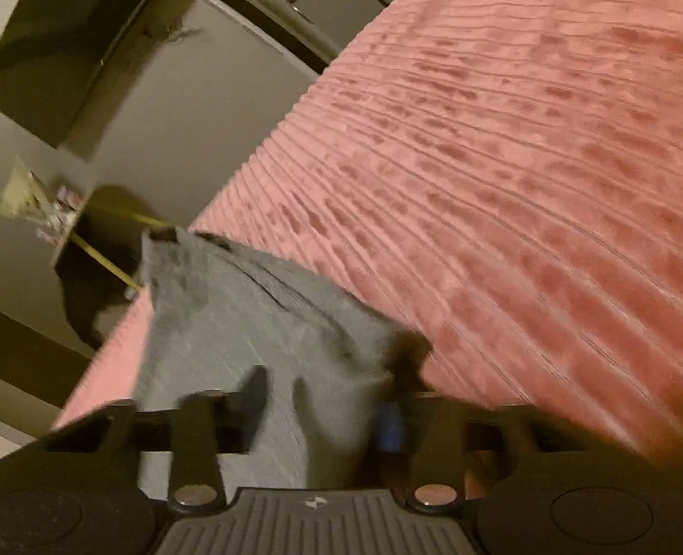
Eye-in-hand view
[request] Let me know the depth of the spot at pixel (x=185, y=165).
[a] 127 cm [b] 89 cm [c] 183 cm [d] 62 cm
[reply] [c] 183 cm
[request] What's the z-distance of the spot at pixel (x=90, y=64) from the camera?
[a] 133 cm [b] 95 cm [c] 68 cm
[reply] [a] 133 cm
[request] How far is the spot at pixel (x=577, y=263) from me, looking through this camera?
[a] 25 cm [b] 11 cm
[reply] [b] 11 cm
[request] From this vantage point, how far off is the spot at pixel (x=451, y=84)?
[a] 6 cm [b] 11 cm [c] 37 cm [d] 20 cm
[reply] [d] 20 cm
